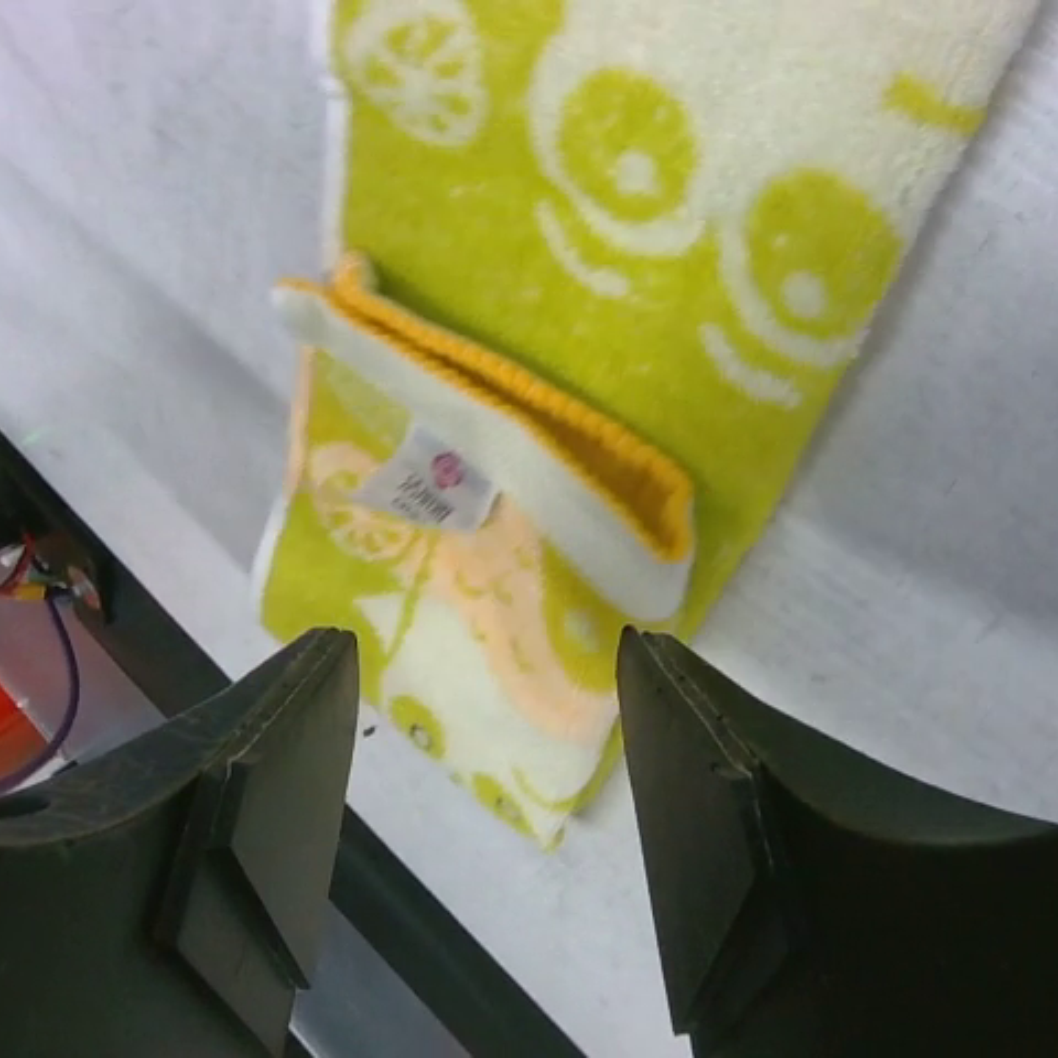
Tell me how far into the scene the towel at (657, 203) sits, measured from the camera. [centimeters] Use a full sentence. The range from the camera to the towel at (657, 203) is 14.3 centimeters.
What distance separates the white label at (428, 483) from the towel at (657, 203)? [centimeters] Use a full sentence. In the real scene, the white label at (428, 483) and the towel at (657, 203) are separated by 8.0 centimeters, point to point.
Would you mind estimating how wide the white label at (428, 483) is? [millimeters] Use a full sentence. For the white label at (428, 483), the width is 24 millimeters.
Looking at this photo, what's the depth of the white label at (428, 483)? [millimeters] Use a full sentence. Looking through the camera, the white label at (428, 483) is about 196 millimeters away.
